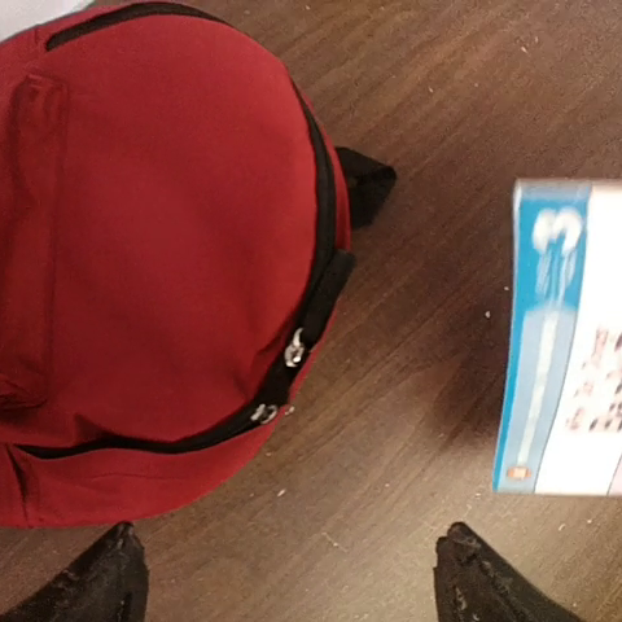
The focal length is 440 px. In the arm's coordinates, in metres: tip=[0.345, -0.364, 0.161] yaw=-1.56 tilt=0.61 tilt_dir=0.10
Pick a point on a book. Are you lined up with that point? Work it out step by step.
Book: at (595, 411)
Spot straight below the gripper: (306, 466)
Error right in the picture ≈ 0.121 m
Error up in the picture ≈ 0.027 m
Picture right, in the arm's axes = (cos(yaw), sin(yaw)) = (cos(-1.56), sin(-1.56)) = (0.011, -1.000)
Picture up, in the arm's axes = (-sin(yaw), cos(yaw)) = (1.000, 0.011)
Move = error right · picture right + error up · picture up = 0.121 · (0.011, -1.000) + 0.027 · (1.000, 0.011) = (0.028, -0.121) m
Target = tip + move = (0.345, -0.364) + (0.028, -0.121) = (0.373, -0.485) m
Distance to move = √(0.028² + (-0.121)²) = 0.124 m
Lined up (within 0.02 m)? 0.124 ≥ 0.02, so no
